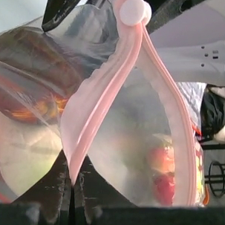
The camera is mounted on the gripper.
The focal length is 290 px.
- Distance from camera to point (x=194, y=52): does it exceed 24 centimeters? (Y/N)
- Y.
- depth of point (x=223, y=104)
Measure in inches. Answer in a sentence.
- The distance from the camera to point (x=223, y=104) is 78 inches.
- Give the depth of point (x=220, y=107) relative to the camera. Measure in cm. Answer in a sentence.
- The range from the camera to point (x=220, y=107) is 197 centimeters.
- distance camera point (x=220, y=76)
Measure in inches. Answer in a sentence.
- The camera sees point (x=220, y=76) at a depth of 19 inches.
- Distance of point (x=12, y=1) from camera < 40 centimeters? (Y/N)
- N.
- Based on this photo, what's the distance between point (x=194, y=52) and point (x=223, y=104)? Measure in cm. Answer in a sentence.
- A string stretched from point (x=194, y=52) to point (x=223, y=104) would measure 157 centimeters.
